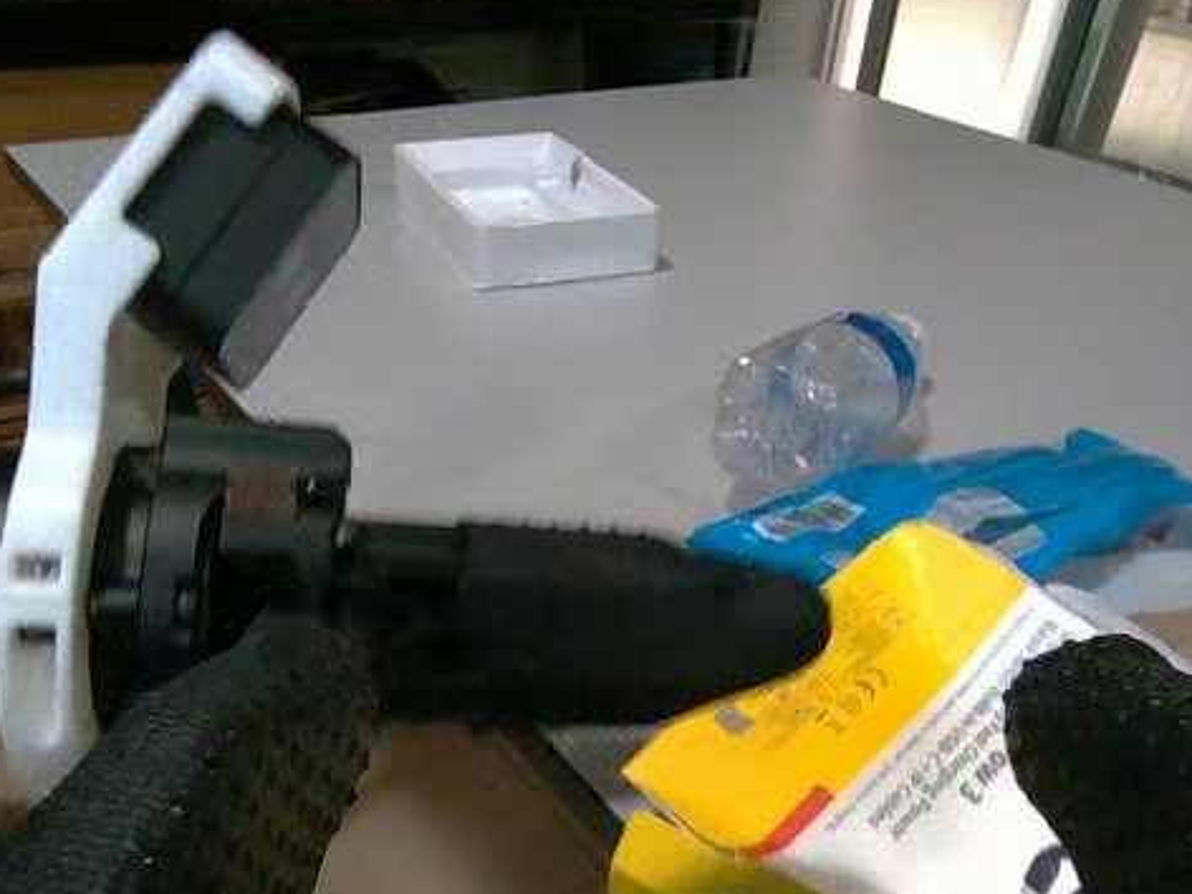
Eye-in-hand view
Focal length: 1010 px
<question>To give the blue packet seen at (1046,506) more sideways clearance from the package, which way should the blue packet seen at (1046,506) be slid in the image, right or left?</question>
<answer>Right</answer>
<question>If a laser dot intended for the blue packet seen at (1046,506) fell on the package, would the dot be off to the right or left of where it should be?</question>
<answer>Left</answer>
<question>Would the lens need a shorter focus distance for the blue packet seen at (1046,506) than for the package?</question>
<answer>No</answer>
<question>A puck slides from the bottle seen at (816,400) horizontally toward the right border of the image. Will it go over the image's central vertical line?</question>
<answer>No</answer>
